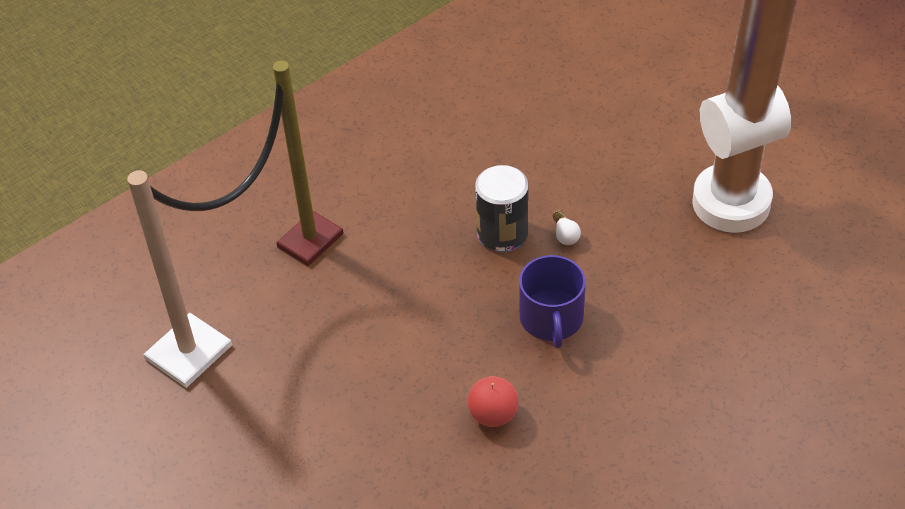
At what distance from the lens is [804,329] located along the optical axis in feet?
6.61

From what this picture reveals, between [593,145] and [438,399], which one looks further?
[593,145]

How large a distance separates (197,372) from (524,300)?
0.45m

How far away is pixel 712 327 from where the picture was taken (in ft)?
6.64

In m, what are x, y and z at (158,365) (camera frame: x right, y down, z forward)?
(-0.397, 0.151, 2.003)

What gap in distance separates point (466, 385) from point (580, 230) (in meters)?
0.30

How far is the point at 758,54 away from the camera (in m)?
1.88

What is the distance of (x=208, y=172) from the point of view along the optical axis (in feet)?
7.36

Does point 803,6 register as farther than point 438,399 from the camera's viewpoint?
Yes

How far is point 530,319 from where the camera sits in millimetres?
2001

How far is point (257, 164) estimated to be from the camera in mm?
1947

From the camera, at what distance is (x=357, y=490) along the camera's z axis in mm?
1879

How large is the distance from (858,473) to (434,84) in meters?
0.91

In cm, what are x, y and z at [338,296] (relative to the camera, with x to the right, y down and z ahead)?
(-16.1, 5.9, 208.2)

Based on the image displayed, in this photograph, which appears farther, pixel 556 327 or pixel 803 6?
pixel 803 6

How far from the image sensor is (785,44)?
1.88 metres

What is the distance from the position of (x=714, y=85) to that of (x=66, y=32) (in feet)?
6.03
